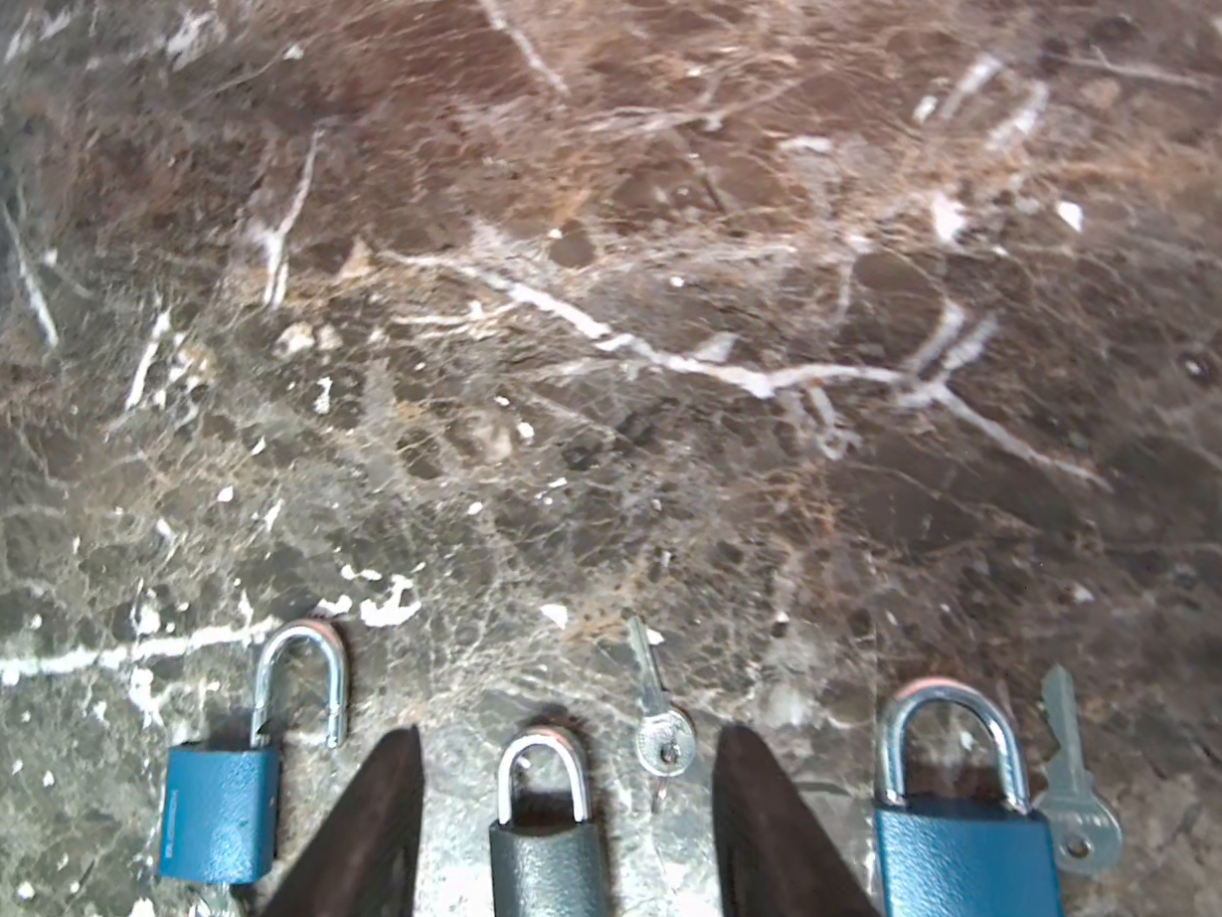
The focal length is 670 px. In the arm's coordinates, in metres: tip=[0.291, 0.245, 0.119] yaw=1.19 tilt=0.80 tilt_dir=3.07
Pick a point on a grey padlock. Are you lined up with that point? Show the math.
Grey padlock: pixel (550, 879)
Going straight down, the gripper lands at: (664, 676)
Gap right in the picture ≈ -0.033 m
Gap up in the picture ≈ -0.048 m
Picture right, in the arm's axes = (cos(yaw), sin(yaw)) = (cos(1.19), sin(1.19)) = (0.372, 0.928)
Picture up, in the arm's axes = (-sin(yaw), cos(yaw)) = (-0.928, 0.372)
Move = gap right × picture right + gap up × picture up = -0.033 × (0.372, 0.928) + (-0.048) × (-0.928, 0.372) = (0.032, -0.048) m
Goal = tip + move = (0.291, 0.245) + (0.032, -0.048) = (0.323, 0.197) m
Distance to move = √(0.032² + (-0.048)²) = 0.058 m
Lined up (within 0.02 m)? 0.058 ≥ 0.02, so no
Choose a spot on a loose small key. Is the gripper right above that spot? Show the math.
Loose small key: pixel (664, 733)
Going straight down, the gripper lands at: (664, 676)
Gap right in the picture ≈ -0.001 m
Gap up in the picture ≈ -0.014 m
Picture right, in the arm's axes = (cos(yaw), sin(yaw)) = (cos(1.19), sin(1.19)) = (0.372, 0.928)
Picture up, in the arm's axes = (-sin(yaw), cos(yaw)) = (-0.928, 0.372)
Move = gap right × picture right + gap up × picture up = -0.001 × (0.372, 0.928) + (-0.014) × (-0.928, 0.372) = (0.013, -0.006) m
Goal = tip + move = (0.291, 0.245) + (0.013, -0.006) = (0.304, 0.239) m
Distance to move = √(0.013² + (-0.006)²) = 0.014 m
Lined up (within 0.02 m)? 0.014 < 0.02, so yes
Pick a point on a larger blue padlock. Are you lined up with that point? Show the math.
Larger blue padlock: pixel (967, 867)
Going straight down, the gripper lands at: (664, 676)
Gap right in the picture ≈ 0.069 m
Gap up in the picture ≈ -0.035 m
Picture right, in the arm's axes = (cos(yaw), sin(yaw)) = (cos(1.19), sin(1.19)) = (0.372, 0.928)
Picture up, in the arm's axes = (-sin(yaw), cos(yaw)) = (-0.928, 0.372)
Move = gap right × picture right + gap up × picture up = 0.069 × (0.372, 0.928) + (-0.035) × (-0.928, 0.372) = (0.058, 0.051) m
Goal = tip + move = (0.291, 0.245) + (0.058, 0.051) = (0.349, 0.296) m
Distance to move = √(0.058² + 0.051²) = 0.077 m
Lined up (within 0.02 m)? 0.077 ≥ 0.02, so no
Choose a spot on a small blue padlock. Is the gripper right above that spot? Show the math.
Small blue padlock: pixel (224, 805)
Going straight down, the gripper lands at: (664, 676)
Gap right in the picture ≈ -0.138 m
Gap up in the picture ≈ -0.038 m
Picture right, in the arm's axes = (cos(yaw), sin(yaw)) = (cos(1.19), sin(1.19)) = (0.372, 0.928)
Picture up, in the arm's axes = (-sin(yaw), cos(yaw)) = (-0.928, 0.372)
Move = gap right × picture right + gap up × picture up = -0.138 × (0.372, 0.928) + (-0.038) × (-0.928, 0.372) = (-0.016, -0.142) m
Goal = tip + move = (0.291, 0.245) + (-0.016, -0.142) = (0.275, 0.103) m
Distance to move = √((-0.016)² + (-0.142)²) = 0.143 m
Lined up (within 0.02 m)? 0.143 ≥ 0.02, so no
